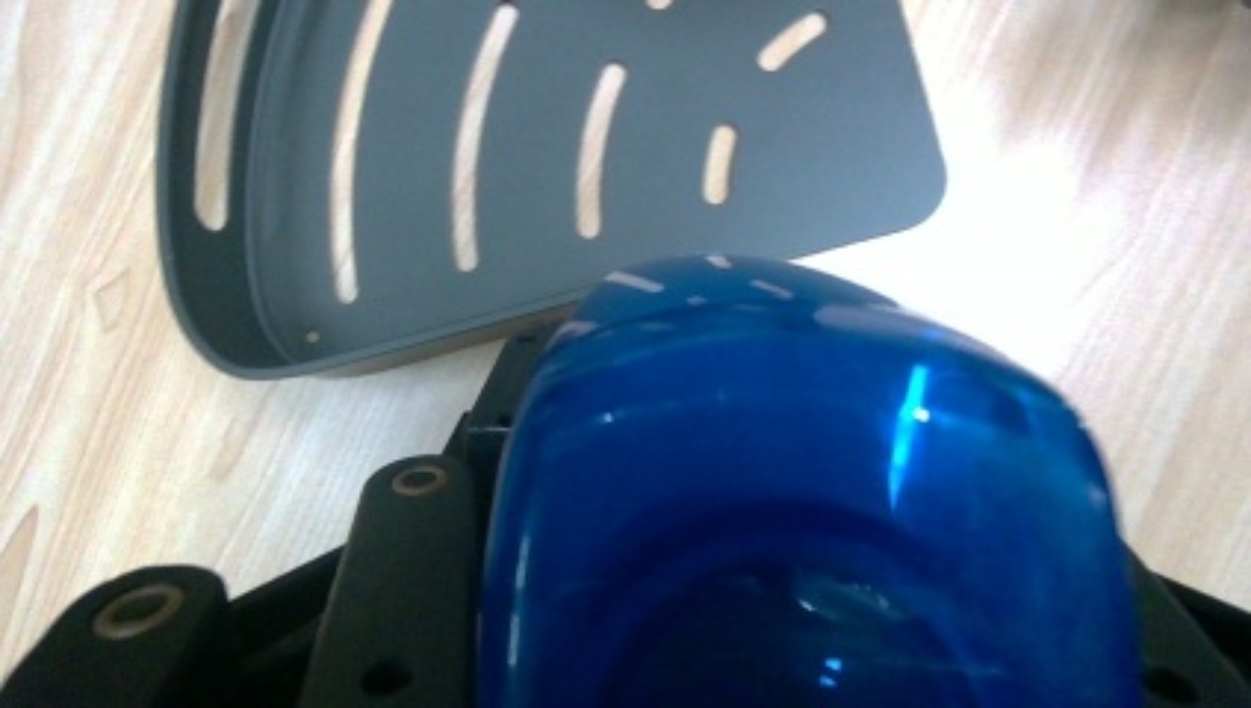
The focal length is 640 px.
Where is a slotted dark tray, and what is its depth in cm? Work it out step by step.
Pixel: (836, 169)
Edge pixels: (160, 188), (939, 188)
Size in pixels = 939 - 160 = 779 px
Real size ≈ 22.3 cm
Distance = focal length * real size / size in pixels = 640 * 22.3 / 779 = 18.3 cm
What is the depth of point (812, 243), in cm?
19.8
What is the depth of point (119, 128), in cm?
21.2
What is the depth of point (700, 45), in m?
0.202
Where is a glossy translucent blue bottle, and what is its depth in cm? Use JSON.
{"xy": [806, 526], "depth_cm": 6.5}
